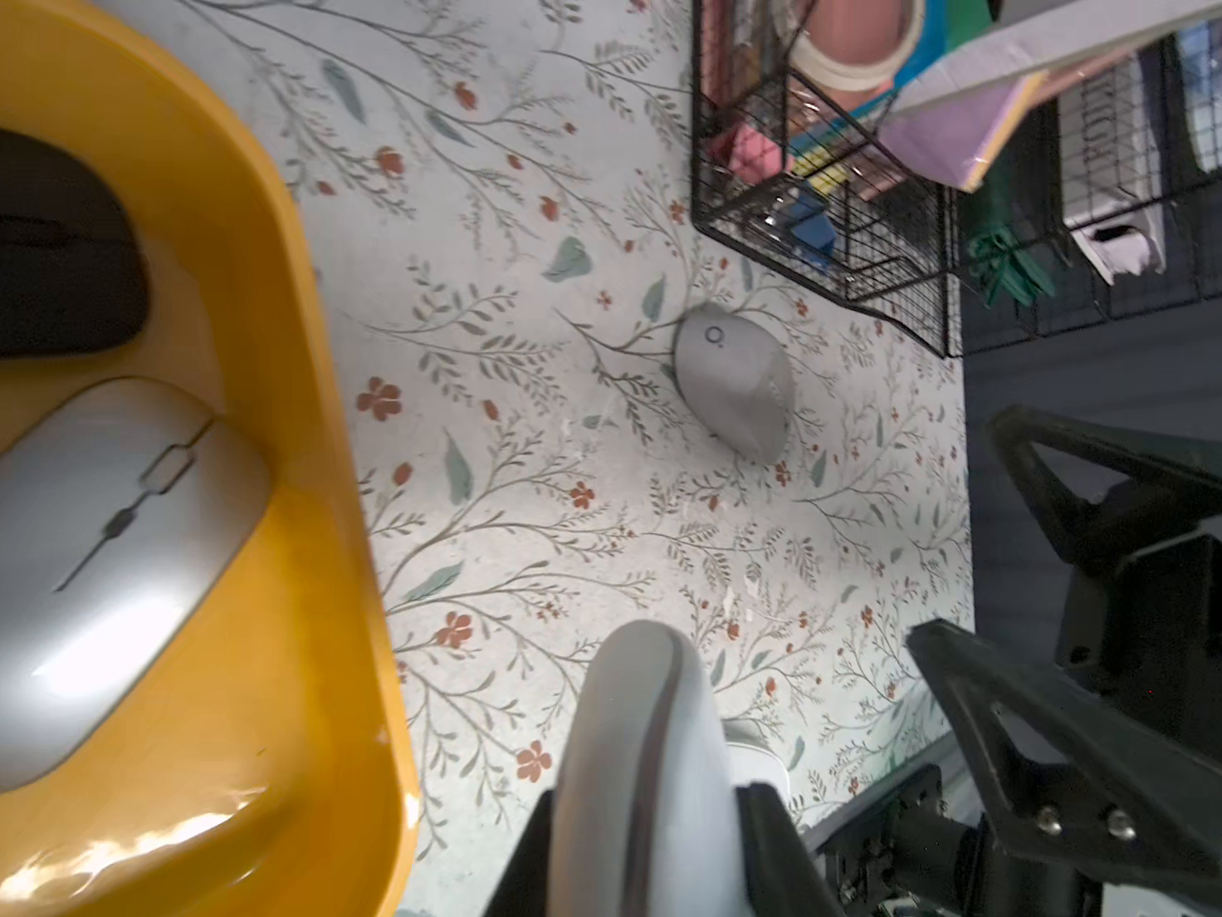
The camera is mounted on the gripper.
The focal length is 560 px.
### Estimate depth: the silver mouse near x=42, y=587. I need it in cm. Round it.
14cm

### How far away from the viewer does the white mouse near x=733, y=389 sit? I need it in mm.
331mm

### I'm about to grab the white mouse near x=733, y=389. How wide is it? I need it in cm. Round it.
9cm

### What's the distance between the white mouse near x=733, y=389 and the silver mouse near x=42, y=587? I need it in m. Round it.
0.29m

